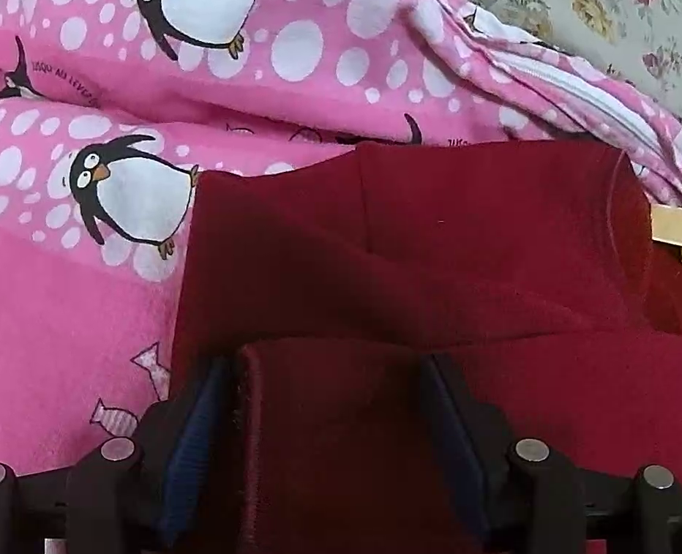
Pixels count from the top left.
Give me the range from the camera to pixel (144, 113).
A) 6.3 in
B) 3.6 in
A) 6.3 in

Tell me if pixel (147, 287) is farther away than pixel (485, 532).
A) No
B) Yes
B) Yes

Find which of pixel (93, 129) and pixel (211, 397) lies farther from the camera.
A) pixel (93, 129)
B) pixel (211, 397)
A) pixel (93, 129)

Is distance camera to pixel (615, 148) smaller than 10 in?
A) Yes
B) No
A) Yes

What's the distance to pixel (257, 183) from the camera position?
A) 27.7 in
B) 10.0 in
C) 16.7 in
D) 6.0 in
D) 6.0 in

For the log: distance between pixel (257, 183) and pixel (144, 113)?
A) 4.1 in
B) 7.1 in
C) 2.3 in
C) 2.3 in

